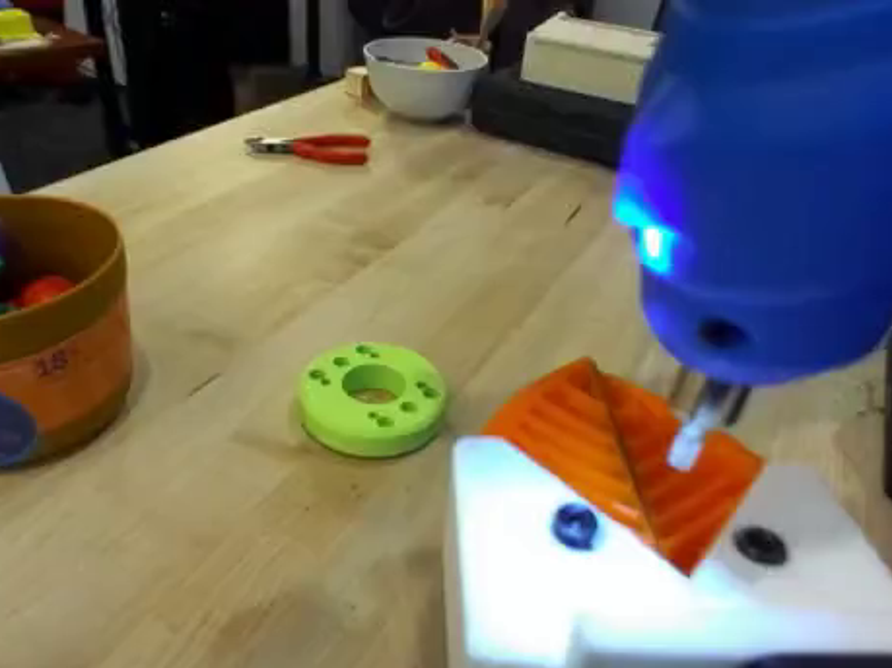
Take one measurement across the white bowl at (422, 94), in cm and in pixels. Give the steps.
Actual size ≈ 12.4 cm
Edge pixels: (370, 78), (475, 78)
Apparent size = 475 - 370 = 105 px
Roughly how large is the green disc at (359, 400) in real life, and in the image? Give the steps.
Actual size ≈ 8.5 cm
Edge pixels: (298, 400), (446, 400)
Apparent size = 446 - 298 = 148 px
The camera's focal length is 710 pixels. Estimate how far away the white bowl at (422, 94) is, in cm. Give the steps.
Depth = focal length · actual size / apparent size = 710 · 12.4 / 105 = 83.8 cm
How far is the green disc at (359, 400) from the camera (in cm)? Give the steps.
Depth = focal length · actual size / apparent size = 710 · 8.5 / 148 = 40.8 cm
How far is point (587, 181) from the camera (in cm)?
76.0
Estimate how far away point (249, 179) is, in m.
0.701
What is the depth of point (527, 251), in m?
0.616
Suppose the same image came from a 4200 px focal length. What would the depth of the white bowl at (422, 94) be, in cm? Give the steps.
Depth = focal length · actual size / apparent size = 4200 · 12.4 / 105 = 496.0 cm
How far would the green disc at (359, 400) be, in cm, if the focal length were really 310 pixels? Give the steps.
Depth = focal length · actual size / apparent size = 310 · 8.5 / 148 = 17.8 cm
